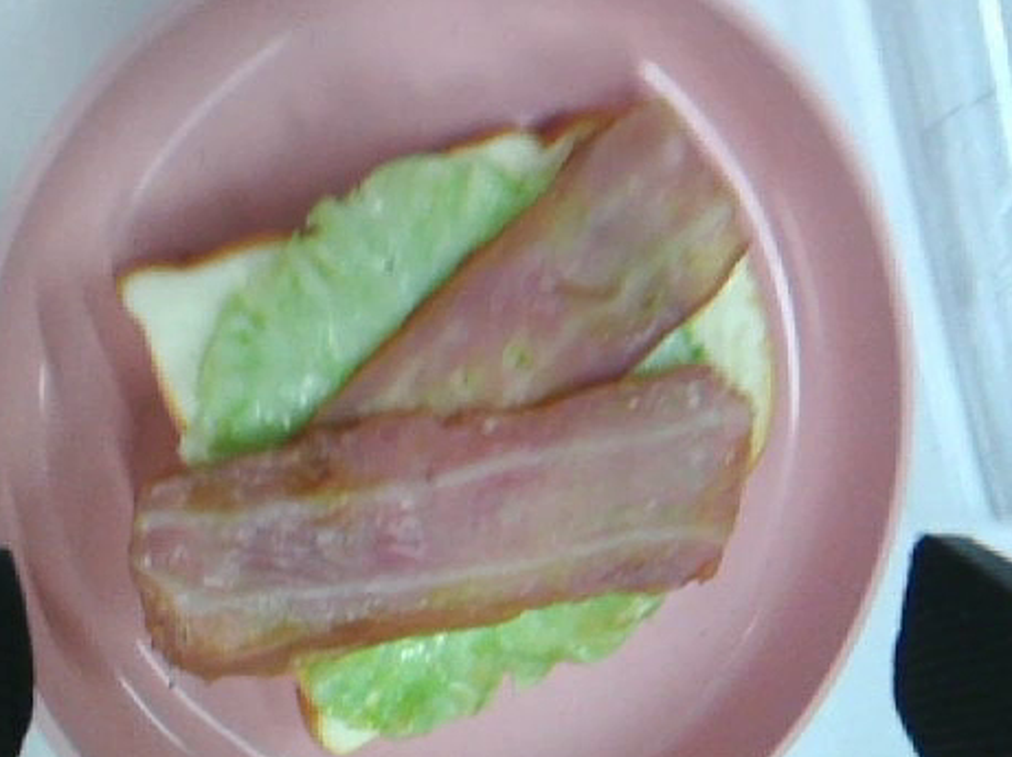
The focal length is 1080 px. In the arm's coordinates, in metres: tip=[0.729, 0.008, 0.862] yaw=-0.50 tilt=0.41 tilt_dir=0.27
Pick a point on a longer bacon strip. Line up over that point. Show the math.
Longer bacon strip: pixel (387, 525)
Going straight down, the gripper lands at: (305, 454)
Error right in the image ≈ 0.017 m
Error up in the image ≈ -0.016 m
Image right, in the arm's axes = (cos(yaw), sin(yaw)) = (cos(-0.50), sin(-0.50)) = (0.878, -0.479)
Image up, in the arm's axes = (-sin(yaw), cos(yaw)) = (0.479, 0.878)
Move = error right · image right + error up · image up = 0.017 · (0.878, -0.479) + (-0.016) · (0.479, 0.878) = (0.007, -0.022) m
Goal = tip + move = (0.729, 0.008) + (0.007, -0.022) = (0.736, -0.014) m
Length of the move = √(0.007² + (-0.022)²) = 0.023 m
Lined up before moving (within 0.02 m)? 0.023 ≥ 0.02, so no
